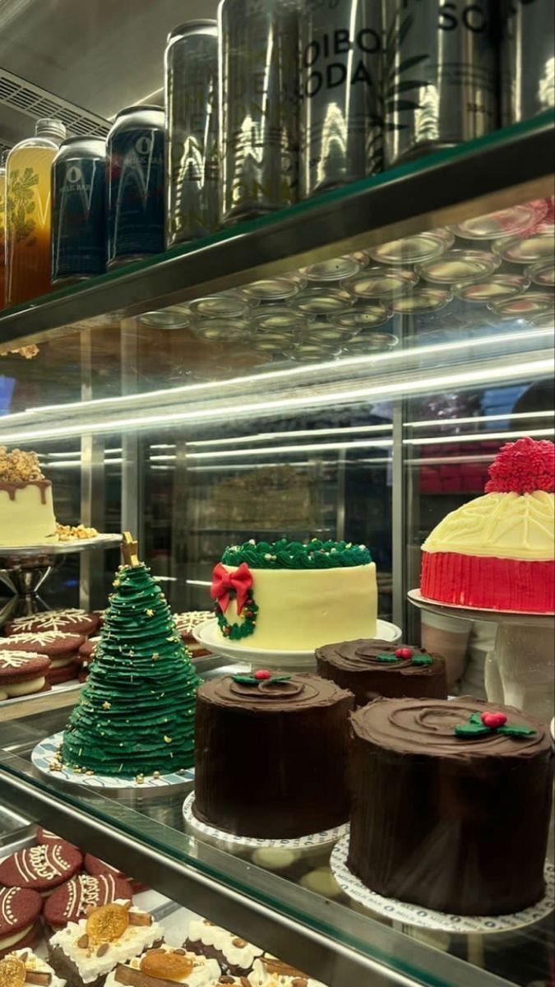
<question>What would a ruler say the pedestal cake stand at (273,656) is, lengthwise (centimetres)? Leave out the unit.</question>
<answer>22.0</answer>
<question>What would a ruler say the green christmas tree cake at (134,688) is, lengthwise (centimetres)? Leave out the unit.</question>
<answer>20.3</answer>
<question>What would a ruler say the silver beverage can at (192,132) is, lengthwise (centimetres)? Leave out the unit.</question>
<answer>17.2</answer>
<question>What would a ruler say the white cake plate at (432,915) is, lengthwise (centimetres)? Leave out the unit.</question>
<answer>14.1</answer>
<question>For a two-finger grasp, how wide is the green christmas tree cake at (134,688) (centimetres)? Leave out the unit.</question>
<answer>10.4</answer>
